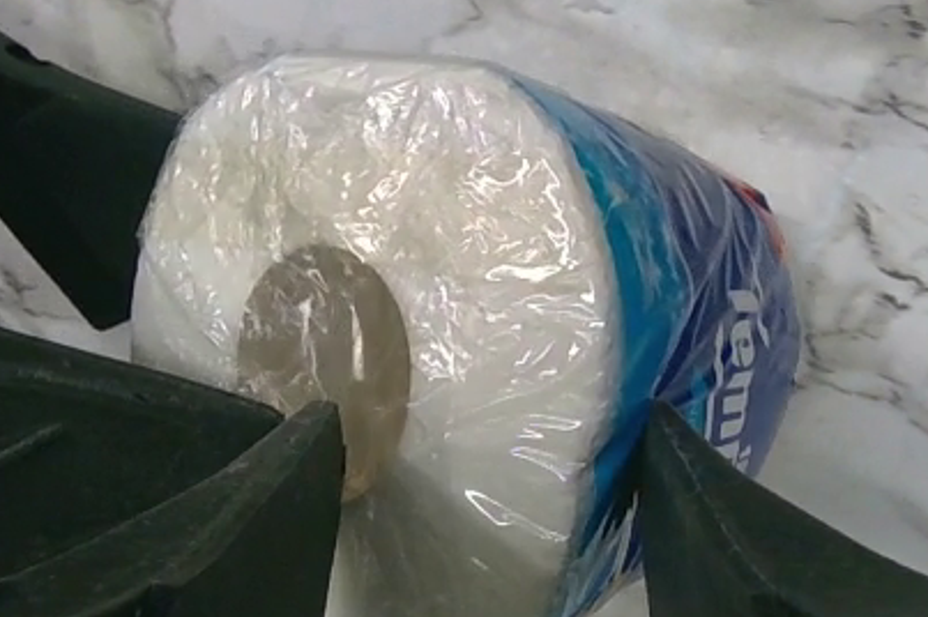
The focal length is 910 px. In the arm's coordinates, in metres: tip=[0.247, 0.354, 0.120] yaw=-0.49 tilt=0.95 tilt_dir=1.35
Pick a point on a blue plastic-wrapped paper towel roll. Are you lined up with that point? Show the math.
Blue plastic-wrapped paper towel roll: pixel (436, 247)
Spot straight below the gripper: (489, 423)
Error right in the image ≈ -0.001 m
Error up in the image ≈ 0.027 m
Image right, in the arm's axes = (cos(yaw), sin(yaw)) = (cos(-0.49), sin(-0.49)) = (0.882, -0.471)
Image up, in the arm's axes = (-sin(yaw), cos(yaw)) = (0.471, 0.882)
Move = error right · image right + error up · image up = -0.001 · (0.882, -0.471) + 0.027 · (0.471, 0.882) = (0.012, 0.024) m
Target = tip + move = (0.247, 0.354) + (0.012, 0.024) = (0.259, 0.378) m
Distance to move = √(0.012² + 0.024²) = 0.027 m
Lined up (within 0.02 m)? 0.027 ≥ 0.02, so no
